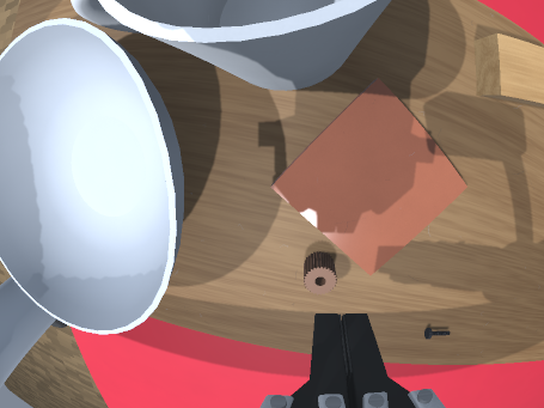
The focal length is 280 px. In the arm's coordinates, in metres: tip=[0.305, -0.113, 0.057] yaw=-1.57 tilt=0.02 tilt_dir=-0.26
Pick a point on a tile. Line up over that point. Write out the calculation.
Tile: at (371, 178)
Where the gripper would land: (327, 248)
Offset right in the picture ≈ 0.022 m
Offset up in the picture ≈ 0.050 m
Picture right, in the arm's axes = (cos(yaw), sin(yaw)) = (cos(-1.57), sin(-1.57)) = (0.001, -1.000)
Picture up, in the arm's axes = (-sin(yaw), cos(yaw)) = (1.000, 0.001)
Move = offset right · picture right + offset up · picture up = 0.022 · (0.001, -1.000) + 0.050 · (1.000, 0.001) = (0.050, -0.022) m
New position = tip + move = (0.305, -0.113) + (0.050, -0.022) = (0.355, -0.135) m
Length of the move = √(0.050² + (-0.022)²) = 0.055 m
Lined up to begin with (within 0.02 m)? 0.055 ≥ 0.02, so no
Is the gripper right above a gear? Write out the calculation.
Gear: at (319, 267)
Where the gripper would land: (327, 248)
Offset right in the picture ≈ -0.005 m
Offset up in the picture ≈ -0.003 m
Picture right, in the arm's axes = (cos(yaw), sin(yaw)) = (cos(-1.57), sin(-1.57)) = (0.001, -1.000)
Picture up, in the arm's axes = (-sin(yaw), cos(yaw)) = (1.000, 0.001)
Move = offset right · picture right + offset up · picture up = -0.005 · (0.001, -1.000) + (-0.003) · (1.000, 0.001) = (-0.003, 0.005) m
New position = tip + move = (0.305, -0.113) + (-0.003, 0.005) = (0.302, -0.108) m
Length of the move = √((-0.003)² + 0.005²) = 0.006 m
Lined up (within 0.02 m)? 0.006 < 0.02, so yes
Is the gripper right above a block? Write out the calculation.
Block: at (519, 72)
Where the gripper would land: (327, 248)
Offset right in the picture ≈ 0.106 m
Offset up in the picture ≈ 0.125 m
Picture right, in the arm's axes = (cos(yaw), sin(yaw)) = (cos(-1.57), sin(-1.57)) = (0.001, -1.000)
Picture up, in the arm's axes = (-sin(yaw), cos(yaw)) = (1.000, 0.001)
Move = offset right · picture right + offset up · picture up = 0.106 · (0.001, -1.000) + 0.125 · (1.000, 0.001) = (0.125, -0.106) m
New position = tip + move = (0.305, -0.113) + (0.125, -0.106) = (0.430, -0.219) m
Length of the move = √(0.125² + (-0.106)²) = 0.164 m
Lined up (within 0.02 m)? 0.164 ≥ 0.02, so no
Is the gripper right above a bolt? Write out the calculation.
Bolt: at (429, 333)
Where the gripper would land: (327, 248)
Offset right in the picture ≈ 0.089 m
Offset up in the picture ≈ -0.073 m
Picture right, in the arm's axes = (cos(yaw), sin(yaw)) = (cos(-1.57), sin(-1.57)) = (0.001, -1.000)
Picture up, in the arm's axes = (-sin(yaw), cos(yaw)) = (1.000, 0.001)
Move = offset right · picture right + offset up · picture up = 0.089 · (0.001, -1.000) + (-0.073) · (1.000, 0.001) = (-0.073, -0.089) m
New position = tip + move = (0.305, -0.113) + (-0.073, -0.089) = (0.232, -0.202) m
Length of the move = √((-0.073)² + (-0.089)²) = 0.115 m
Lined up (within 0.02 m)? 0.115 ≥ 0.02, so no
